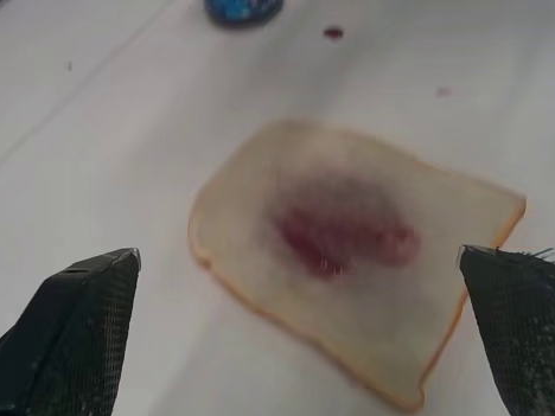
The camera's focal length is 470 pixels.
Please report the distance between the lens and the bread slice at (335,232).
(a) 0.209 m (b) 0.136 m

a

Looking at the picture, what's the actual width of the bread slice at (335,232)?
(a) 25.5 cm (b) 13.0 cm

b

